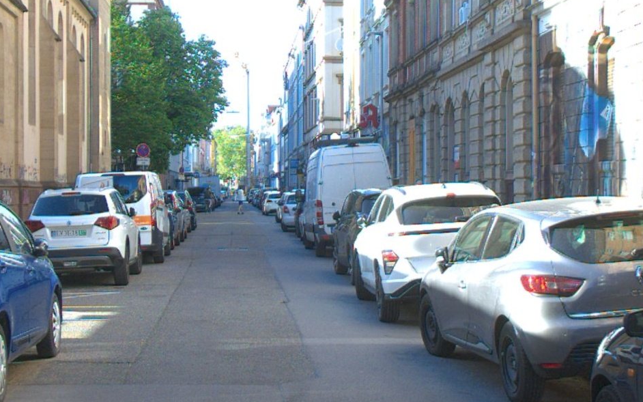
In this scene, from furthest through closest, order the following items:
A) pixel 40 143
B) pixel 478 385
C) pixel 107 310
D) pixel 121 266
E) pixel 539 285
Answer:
1. pixel 40 143
2. pixel 121 266
3. pixel 107 310
4. pixel 478 385
5. pixel 539 285

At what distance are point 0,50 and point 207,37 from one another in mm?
41031

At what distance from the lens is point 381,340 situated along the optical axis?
11.8m

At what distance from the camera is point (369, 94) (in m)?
48.6

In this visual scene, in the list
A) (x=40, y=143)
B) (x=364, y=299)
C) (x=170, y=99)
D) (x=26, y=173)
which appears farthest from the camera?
(x=170, y=99)

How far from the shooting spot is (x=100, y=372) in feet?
30.3

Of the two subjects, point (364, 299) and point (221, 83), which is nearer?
point (364, 299)

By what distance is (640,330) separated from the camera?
5.15m

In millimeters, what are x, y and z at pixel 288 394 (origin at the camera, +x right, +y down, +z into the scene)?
(-252, 1401, 8407)

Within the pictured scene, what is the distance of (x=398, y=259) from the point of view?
13.1 metres

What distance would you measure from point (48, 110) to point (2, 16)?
8.43m

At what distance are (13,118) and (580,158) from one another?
16.8m

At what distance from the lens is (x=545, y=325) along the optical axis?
7987 mm

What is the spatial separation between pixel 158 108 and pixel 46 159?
66.3ft

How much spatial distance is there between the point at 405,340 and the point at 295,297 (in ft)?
14.6

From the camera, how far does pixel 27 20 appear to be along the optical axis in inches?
1345

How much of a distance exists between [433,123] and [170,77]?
118ft

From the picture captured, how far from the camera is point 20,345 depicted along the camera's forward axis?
28.3 ft

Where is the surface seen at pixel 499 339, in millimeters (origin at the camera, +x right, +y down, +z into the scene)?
(1393, 1036, 8740)

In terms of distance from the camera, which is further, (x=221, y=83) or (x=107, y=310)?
(x=221, y=83)

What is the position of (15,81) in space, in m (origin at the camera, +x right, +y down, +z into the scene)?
(-8.54, -3.17, 30.30)

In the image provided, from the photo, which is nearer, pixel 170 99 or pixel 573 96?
pixel 573 96

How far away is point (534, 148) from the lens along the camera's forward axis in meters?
21.8
